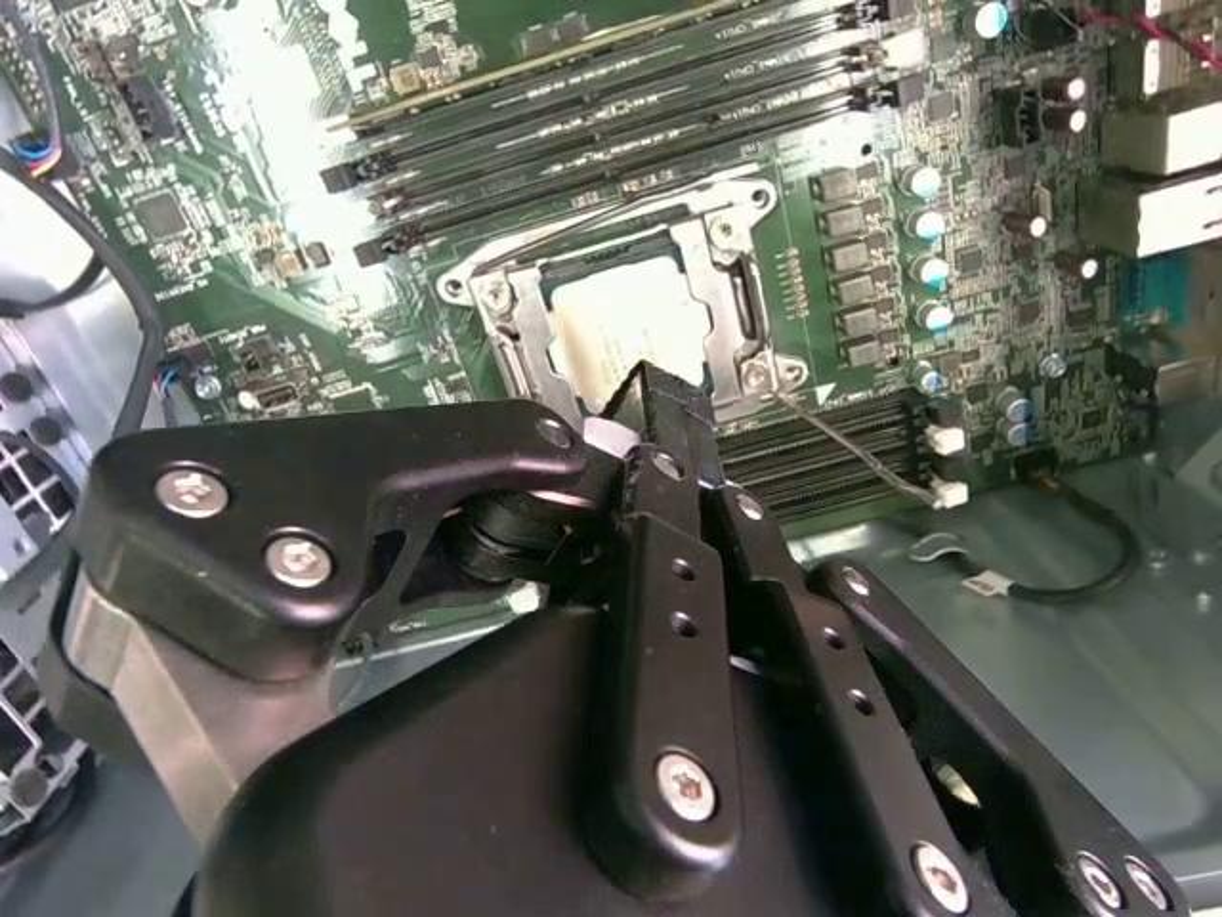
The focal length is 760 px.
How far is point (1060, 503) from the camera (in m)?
0.25
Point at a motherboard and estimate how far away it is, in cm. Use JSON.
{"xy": [808, 205], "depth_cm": 22.2}
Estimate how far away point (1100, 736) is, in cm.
17.9
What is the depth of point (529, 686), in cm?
7.7
